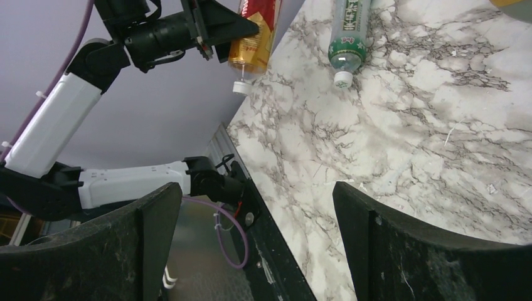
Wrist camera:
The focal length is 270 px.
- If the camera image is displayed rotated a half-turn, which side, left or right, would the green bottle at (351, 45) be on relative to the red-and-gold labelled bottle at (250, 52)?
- Left
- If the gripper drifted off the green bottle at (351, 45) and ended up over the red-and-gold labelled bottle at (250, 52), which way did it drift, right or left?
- Left
